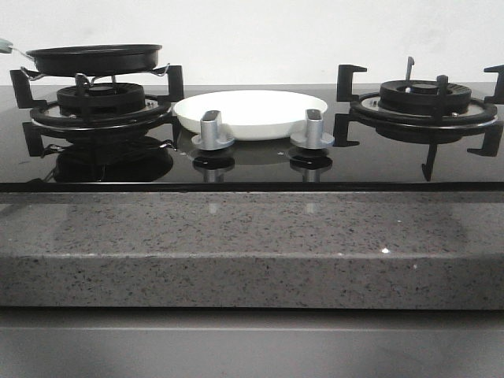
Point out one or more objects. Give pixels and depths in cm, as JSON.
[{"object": "black glass gas cooktop", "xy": [377, 163], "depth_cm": 84.4}]
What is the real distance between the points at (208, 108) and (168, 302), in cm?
34.0
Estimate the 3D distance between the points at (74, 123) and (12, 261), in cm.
25.8
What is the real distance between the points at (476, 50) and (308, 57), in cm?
32.8
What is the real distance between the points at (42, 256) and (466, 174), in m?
0.86
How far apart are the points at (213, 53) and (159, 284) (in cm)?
62.0
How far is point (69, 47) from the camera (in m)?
0.77
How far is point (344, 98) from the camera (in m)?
0.53
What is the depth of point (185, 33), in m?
0.76
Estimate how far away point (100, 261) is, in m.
0.23
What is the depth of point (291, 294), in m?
0.24
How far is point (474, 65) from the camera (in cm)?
76.5
